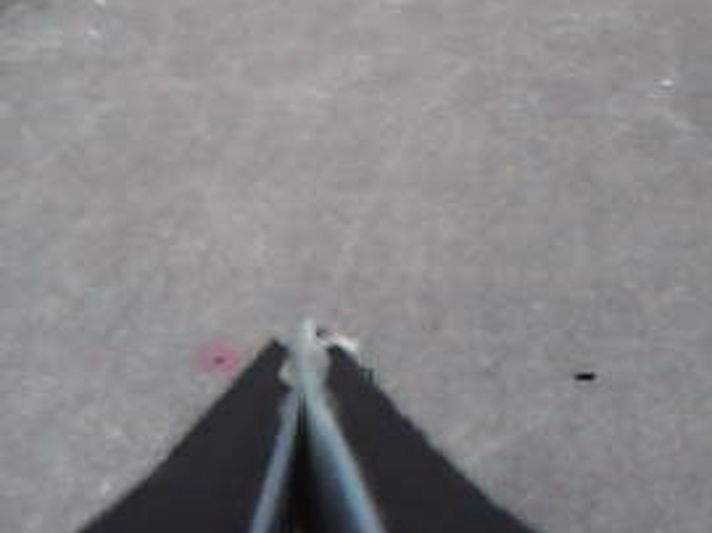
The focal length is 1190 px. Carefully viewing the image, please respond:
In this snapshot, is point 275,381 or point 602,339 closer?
point 275,381

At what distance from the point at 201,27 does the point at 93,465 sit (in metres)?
0.20

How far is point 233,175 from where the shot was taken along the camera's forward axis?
13.97 inches

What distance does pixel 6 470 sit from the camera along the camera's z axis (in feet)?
0.88

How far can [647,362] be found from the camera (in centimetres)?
29.7

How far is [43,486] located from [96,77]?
0.17 m

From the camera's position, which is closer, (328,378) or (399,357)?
(328,378)

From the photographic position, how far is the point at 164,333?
0.30 metres

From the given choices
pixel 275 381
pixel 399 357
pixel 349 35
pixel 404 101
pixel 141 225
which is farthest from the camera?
pixel 349 35

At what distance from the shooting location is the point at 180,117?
0.38 metres

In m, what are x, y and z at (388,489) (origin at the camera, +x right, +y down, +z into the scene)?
(0.002, 0.016, 0.089)

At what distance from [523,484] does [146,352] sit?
0.10 metres

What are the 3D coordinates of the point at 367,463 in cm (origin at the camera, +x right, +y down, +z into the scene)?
(0.1, 1.5, 9.3)

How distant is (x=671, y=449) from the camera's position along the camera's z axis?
10.87 inches

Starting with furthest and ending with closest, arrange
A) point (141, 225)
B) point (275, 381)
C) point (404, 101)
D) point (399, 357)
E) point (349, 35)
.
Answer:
point (349, 35), point (404, 101), point (141, 225), point (399, 357), point (275, 381)

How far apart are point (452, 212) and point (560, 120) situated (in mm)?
61

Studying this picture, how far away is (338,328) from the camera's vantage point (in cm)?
30.5

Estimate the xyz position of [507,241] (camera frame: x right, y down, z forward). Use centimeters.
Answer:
(4.2, -0.7, 33.1)

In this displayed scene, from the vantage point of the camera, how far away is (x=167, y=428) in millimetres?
278

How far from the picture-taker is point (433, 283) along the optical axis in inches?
12.49

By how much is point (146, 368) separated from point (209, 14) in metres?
0.18

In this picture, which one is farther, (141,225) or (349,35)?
(349,35)

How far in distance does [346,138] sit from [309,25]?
7.5cm
